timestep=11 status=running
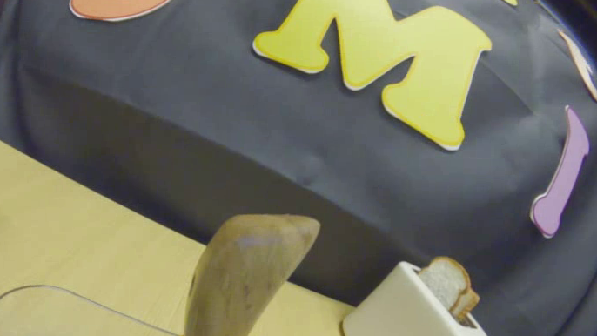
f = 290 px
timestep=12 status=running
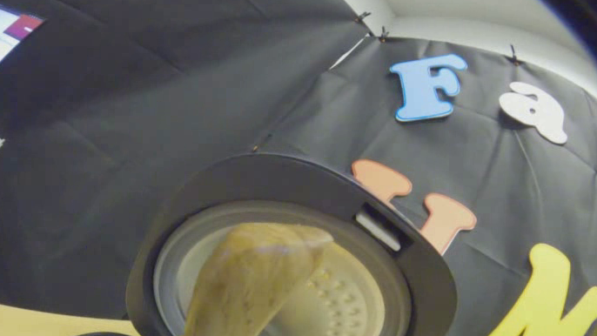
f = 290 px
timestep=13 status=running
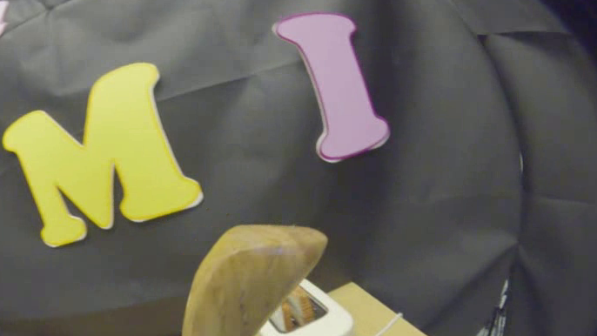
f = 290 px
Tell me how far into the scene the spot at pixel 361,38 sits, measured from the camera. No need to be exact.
53 centimetres
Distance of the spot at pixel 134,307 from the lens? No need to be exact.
41 centimetres
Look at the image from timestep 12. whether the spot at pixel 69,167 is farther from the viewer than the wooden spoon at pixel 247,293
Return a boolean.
true
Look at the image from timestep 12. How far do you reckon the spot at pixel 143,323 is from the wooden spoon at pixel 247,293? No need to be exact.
15 centimetres
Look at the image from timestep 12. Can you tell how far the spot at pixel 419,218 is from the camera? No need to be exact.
54 centimetres
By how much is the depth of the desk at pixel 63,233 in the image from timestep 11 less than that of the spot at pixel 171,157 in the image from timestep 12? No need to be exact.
50 centimetres
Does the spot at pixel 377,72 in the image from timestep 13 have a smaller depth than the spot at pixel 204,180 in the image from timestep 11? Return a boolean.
false
